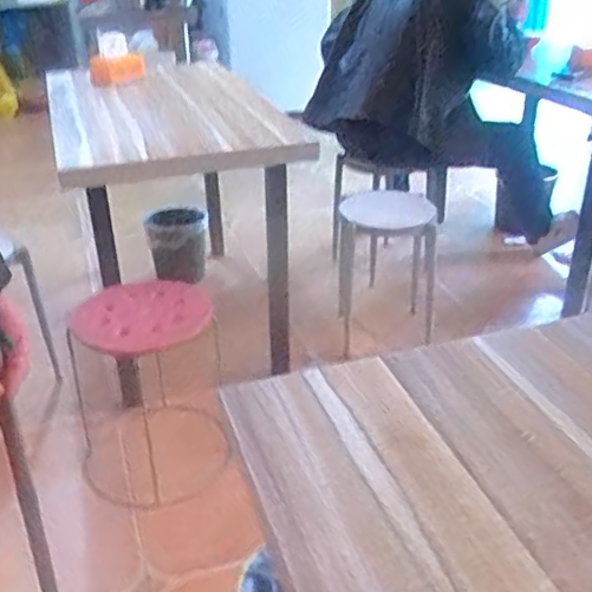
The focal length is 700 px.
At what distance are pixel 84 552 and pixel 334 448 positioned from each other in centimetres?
103.3

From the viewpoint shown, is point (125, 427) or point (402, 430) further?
point (125, 427)

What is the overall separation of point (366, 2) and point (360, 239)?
2.970ft

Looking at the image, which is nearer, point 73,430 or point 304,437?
point 304,437

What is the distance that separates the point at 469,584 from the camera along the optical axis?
57.2 cm

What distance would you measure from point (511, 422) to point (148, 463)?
1.184 meters

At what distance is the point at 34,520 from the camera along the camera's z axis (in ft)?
2.356

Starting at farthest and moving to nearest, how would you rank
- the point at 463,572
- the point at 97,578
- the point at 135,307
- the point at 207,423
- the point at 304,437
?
the point at 207,423
the point at 135,307
the point at 97,578
the point at 304,437
the point at 463,572

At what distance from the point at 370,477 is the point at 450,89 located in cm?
179.3

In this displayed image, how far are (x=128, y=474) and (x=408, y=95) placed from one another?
1.520 metres

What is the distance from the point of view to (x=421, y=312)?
236.6 cm

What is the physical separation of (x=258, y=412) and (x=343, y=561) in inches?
8.21

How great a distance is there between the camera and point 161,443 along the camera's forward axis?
178.7cm

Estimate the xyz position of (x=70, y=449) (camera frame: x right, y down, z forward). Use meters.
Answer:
(-0.560, 0.381, 1.744)

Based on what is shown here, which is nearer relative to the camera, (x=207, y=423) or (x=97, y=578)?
(x=97, y=578)

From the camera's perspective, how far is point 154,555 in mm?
1527

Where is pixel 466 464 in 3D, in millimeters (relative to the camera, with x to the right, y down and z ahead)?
(169, 168, 699)

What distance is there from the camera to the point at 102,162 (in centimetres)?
170.5

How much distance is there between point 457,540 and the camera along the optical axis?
0.612 meters

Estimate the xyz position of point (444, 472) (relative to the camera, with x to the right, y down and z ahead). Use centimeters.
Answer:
(14.6, 17.3, 68.9)

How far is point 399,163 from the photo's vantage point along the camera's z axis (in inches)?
94.07

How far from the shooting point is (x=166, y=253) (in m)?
2.424

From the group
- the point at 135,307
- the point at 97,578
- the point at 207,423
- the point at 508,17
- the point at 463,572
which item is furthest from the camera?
the point at 508,17
